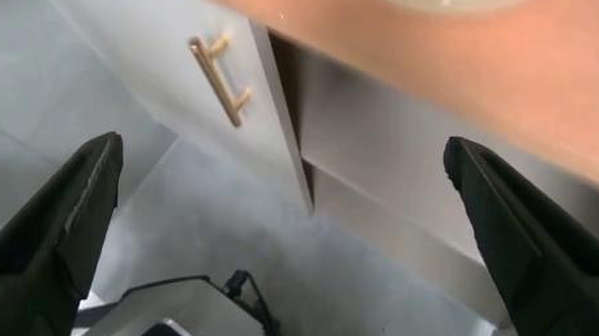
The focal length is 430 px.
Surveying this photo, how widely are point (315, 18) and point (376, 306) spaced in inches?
30.08

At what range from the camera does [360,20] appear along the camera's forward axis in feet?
0.795

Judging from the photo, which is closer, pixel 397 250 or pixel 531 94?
pixel 531 94

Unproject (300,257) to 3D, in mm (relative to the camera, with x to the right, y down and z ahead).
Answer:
(1, 196, 945)

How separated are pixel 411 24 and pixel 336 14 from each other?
1.65 inches

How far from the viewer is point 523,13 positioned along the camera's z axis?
0.238 m

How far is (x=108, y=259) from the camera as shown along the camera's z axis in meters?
1.001

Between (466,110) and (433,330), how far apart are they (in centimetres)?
75.6

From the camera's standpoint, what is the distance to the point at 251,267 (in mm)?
953

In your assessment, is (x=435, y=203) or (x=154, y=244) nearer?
(x=435, y=203)

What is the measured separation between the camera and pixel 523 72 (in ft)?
0.730

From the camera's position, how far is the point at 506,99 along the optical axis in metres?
0.217

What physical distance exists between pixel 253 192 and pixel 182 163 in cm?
19.9

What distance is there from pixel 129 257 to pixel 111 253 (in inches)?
2.07

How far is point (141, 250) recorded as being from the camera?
99.3cm

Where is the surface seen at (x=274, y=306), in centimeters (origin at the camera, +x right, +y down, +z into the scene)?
(-5.5, 30.1, 92.8)

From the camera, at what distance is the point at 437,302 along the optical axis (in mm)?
886

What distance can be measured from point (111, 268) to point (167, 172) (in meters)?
0.267

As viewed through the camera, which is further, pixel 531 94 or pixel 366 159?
pixel 366 159

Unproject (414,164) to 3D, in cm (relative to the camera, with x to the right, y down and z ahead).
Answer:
(15.2, -0.5, 58.7)

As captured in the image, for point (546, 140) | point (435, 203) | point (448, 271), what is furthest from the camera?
point (448, 271)

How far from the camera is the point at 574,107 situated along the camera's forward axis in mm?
214

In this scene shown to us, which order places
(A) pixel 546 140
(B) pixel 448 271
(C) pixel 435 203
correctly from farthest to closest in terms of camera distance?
(B) pixel 448 271 > (C) pixel 435 203 > (A) pixel 546 140
